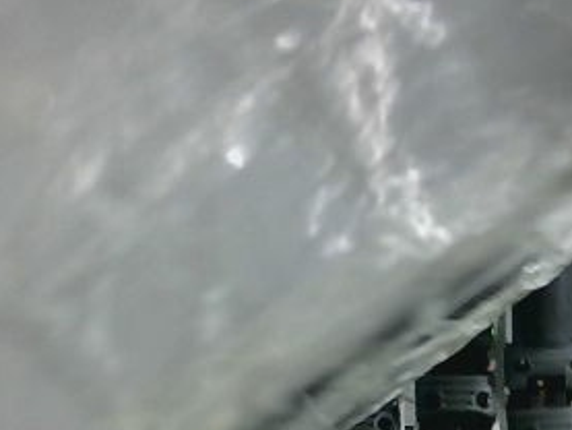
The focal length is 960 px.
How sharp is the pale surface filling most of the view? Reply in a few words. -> Blurry and out of focus
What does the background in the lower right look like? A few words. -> Dark, with mechanical-looking parts
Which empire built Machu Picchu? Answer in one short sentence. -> The Inca Empire built Machu Picchu.
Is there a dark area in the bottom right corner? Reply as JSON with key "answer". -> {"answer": "yes"}
What's the z-distance of the point @ [106, 180] from the camera? -> 12.4 centimetres
